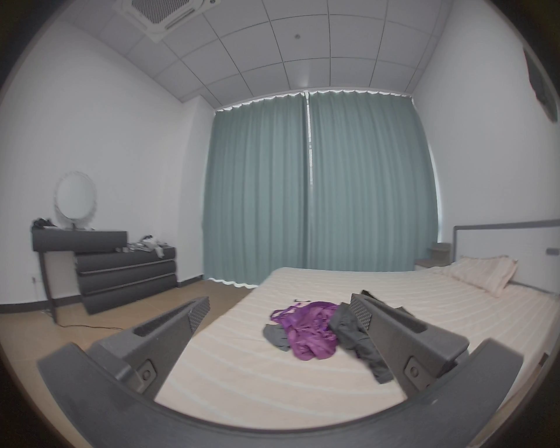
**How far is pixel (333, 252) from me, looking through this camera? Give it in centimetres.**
170.3

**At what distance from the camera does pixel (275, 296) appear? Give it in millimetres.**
858

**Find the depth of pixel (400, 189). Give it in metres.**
1.518

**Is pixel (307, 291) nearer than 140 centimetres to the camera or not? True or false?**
true

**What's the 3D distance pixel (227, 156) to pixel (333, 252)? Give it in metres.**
1.998

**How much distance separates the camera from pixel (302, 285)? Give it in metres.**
1.053

